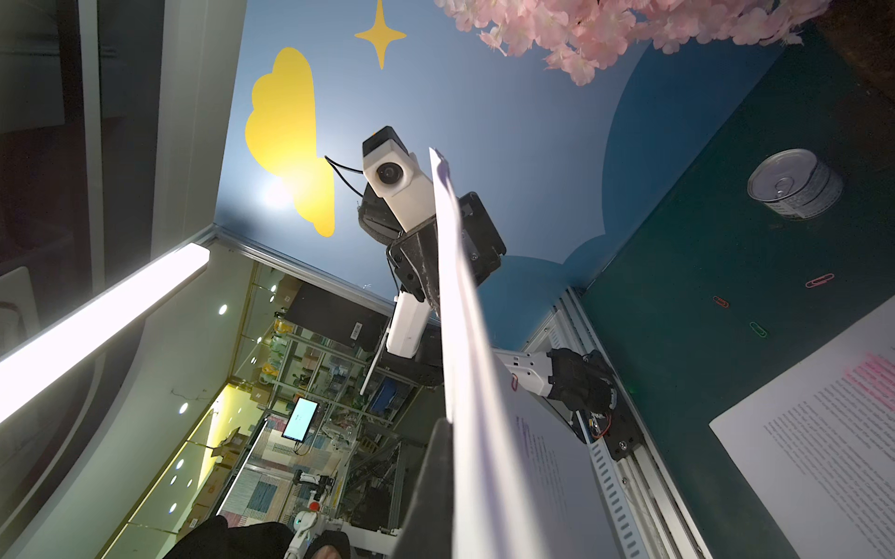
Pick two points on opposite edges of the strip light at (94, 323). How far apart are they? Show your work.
True span ~ 7.0 cm
Opposite edges: (82, 307), (107, 340)
Span in pixels = sqrt((107 - 82)**2 + (340 - 307)**2) = 41 px
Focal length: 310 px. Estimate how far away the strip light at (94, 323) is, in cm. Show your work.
Distance = focal length * true span / span in pixels = 310 * 7.0 / 41 = 52.9 cm
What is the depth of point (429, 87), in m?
0.674
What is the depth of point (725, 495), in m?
0.413
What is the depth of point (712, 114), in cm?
66.8
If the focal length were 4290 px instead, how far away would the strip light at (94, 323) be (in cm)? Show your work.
Distance = focal length * true span / span in pixels = 4290 * 7.0 / 41 = 732.4 cm
